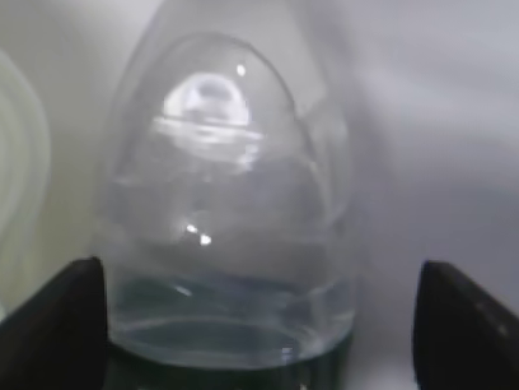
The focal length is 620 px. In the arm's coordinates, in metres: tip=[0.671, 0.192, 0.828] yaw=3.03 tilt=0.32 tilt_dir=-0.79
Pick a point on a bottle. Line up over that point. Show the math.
Bottle: at (224, 194)
Where the gripper would land: (294, 258)
Gap right in the image: about -0.017 m
Gap up in the image: about 0.016 m
Image right, in the arm's axes = (cos(yaw), sin(yaw)) = (cos(3.03), sin(3.03)) = (-0.994, 0.111)
Image up, in the arm's axes = (-sin(yaw), cos(yaw)) = (-0.111, -0.994)
Move = gap right * image right + gap up * image up = -0.017 * (-0.994, 0.111) + 0.016 * (-0.111, -0.994) = (0.015, -0.018) m
New position = tip + move = (0.671, 0.192) + (0.015, -0.018) = (0.686, 0.174) m
Length of the move = sqrt(0.015^2 + (-0.018)^2) = 0.023 m
Lined up before the move (within 0.02 m)? 0.023 >= 0.02, so no
